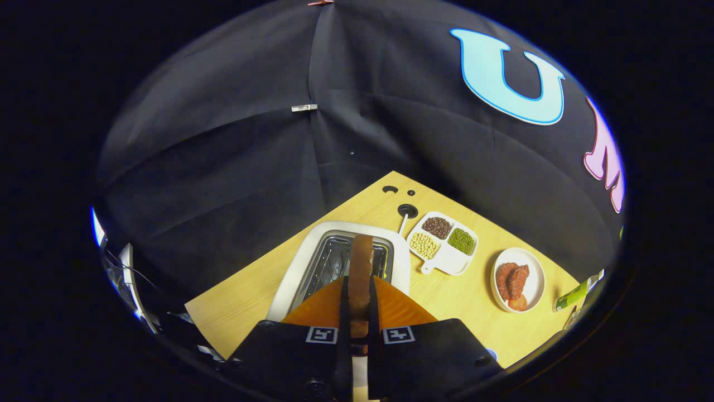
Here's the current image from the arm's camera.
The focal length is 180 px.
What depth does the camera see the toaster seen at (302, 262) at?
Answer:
The camera's distance to the toaster seen at (302, 262) comes out to 6.9 inches.
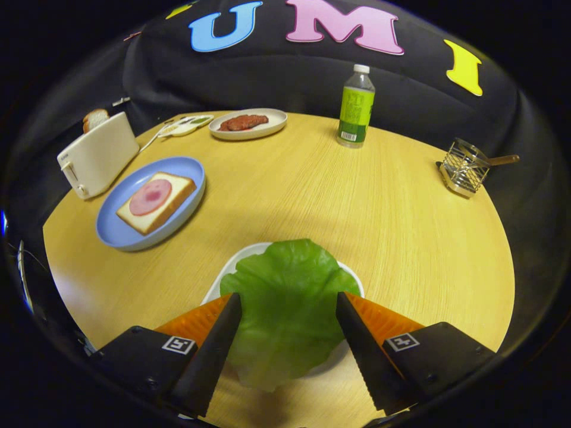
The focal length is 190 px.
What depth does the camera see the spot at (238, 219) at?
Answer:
The camera's distance to the spot at (238, 219) comes out to 9.5 inches.
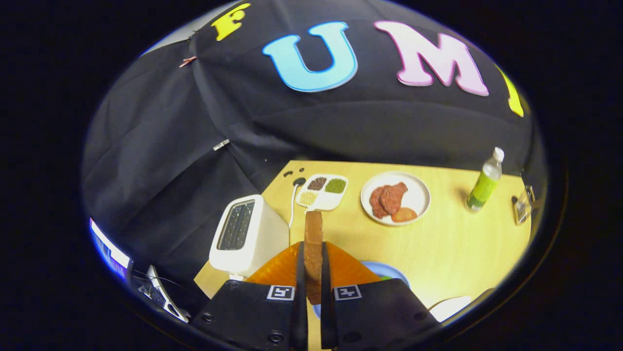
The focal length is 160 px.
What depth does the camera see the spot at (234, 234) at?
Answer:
The camera's distance to the spot at (234, 234) comes out to 11.3 inches.
